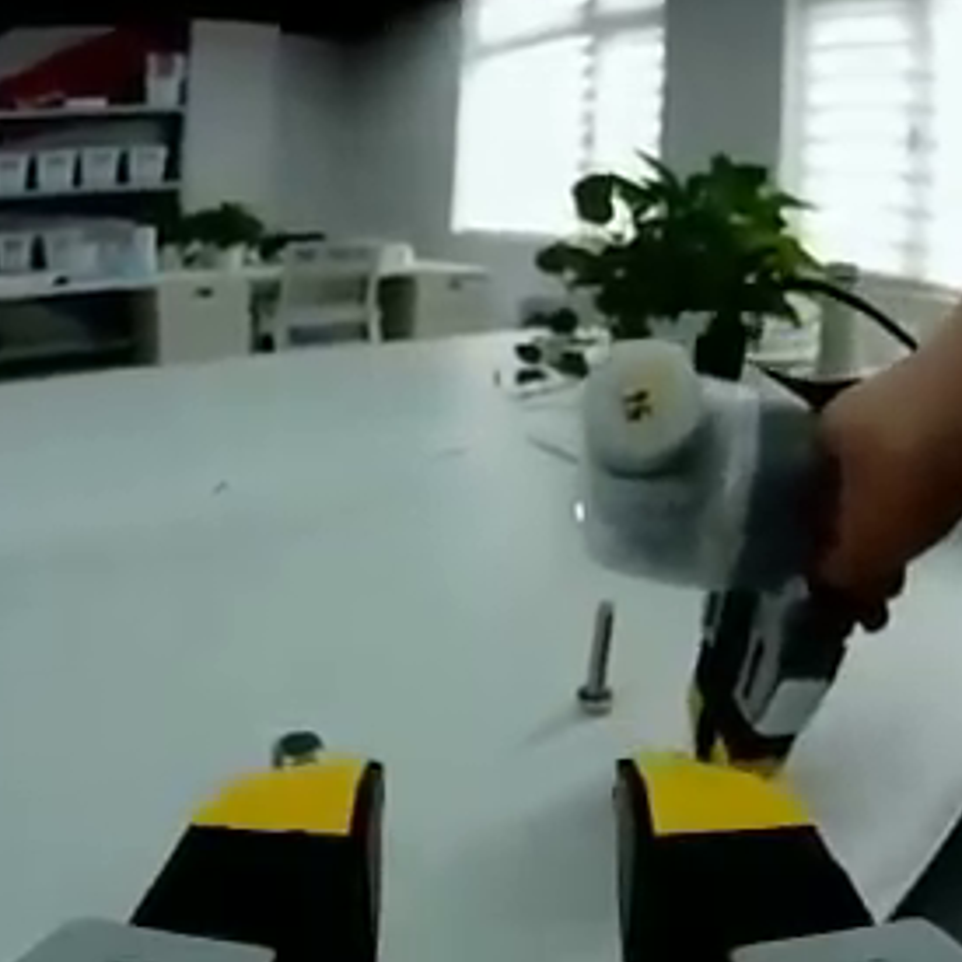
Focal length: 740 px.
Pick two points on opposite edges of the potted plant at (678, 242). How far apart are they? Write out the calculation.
Real span ≈ 33.3 cm
Endpoints: (598, 175), (768, 316)
Apparent span = √((768 − 598)² + (316 − 175)²) = 221 px
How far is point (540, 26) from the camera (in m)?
3.774
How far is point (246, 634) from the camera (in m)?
0.413
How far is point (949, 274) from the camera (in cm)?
214.9
